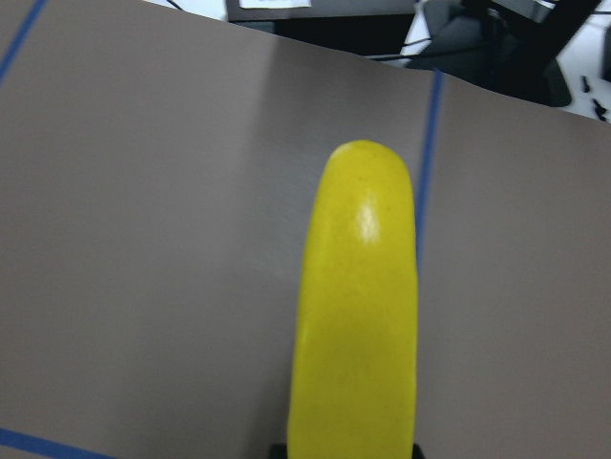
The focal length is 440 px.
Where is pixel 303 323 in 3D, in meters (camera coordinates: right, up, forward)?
(-0.001, -0.030, 0.136)

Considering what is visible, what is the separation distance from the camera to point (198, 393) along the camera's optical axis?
33.2 centimetres

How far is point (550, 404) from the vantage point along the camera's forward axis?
357mm

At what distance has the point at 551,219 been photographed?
41.5 cm

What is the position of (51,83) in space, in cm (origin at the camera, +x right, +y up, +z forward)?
(-23.5, 13.3, 40.6)

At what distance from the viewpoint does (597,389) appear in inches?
14.37

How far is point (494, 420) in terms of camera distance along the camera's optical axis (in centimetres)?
34.8

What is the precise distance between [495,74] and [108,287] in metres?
0.486

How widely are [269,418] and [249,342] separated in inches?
2.28

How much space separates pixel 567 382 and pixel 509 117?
0.840 ft

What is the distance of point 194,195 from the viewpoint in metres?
0.385

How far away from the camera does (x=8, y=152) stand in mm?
379

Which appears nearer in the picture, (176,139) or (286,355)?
(286,355)

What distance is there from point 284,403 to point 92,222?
216 millimetres

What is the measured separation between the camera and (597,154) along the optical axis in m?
0.447

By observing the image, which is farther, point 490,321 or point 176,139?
point 176,139

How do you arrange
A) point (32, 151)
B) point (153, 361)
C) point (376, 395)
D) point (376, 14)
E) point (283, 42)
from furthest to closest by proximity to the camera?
point (376, 14) → point (283, 42) → point (32, 151) → point (153, 361) → point (376, 395)

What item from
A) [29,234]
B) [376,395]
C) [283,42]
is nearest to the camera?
[376,395]

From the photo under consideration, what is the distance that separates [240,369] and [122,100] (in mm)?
265

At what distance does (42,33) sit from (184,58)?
137 mm

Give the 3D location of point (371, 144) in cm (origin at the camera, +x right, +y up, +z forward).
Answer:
(2.5, 3.2, 16.8)

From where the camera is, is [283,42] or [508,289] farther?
[283,42]

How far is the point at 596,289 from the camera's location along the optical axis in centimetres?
39.6
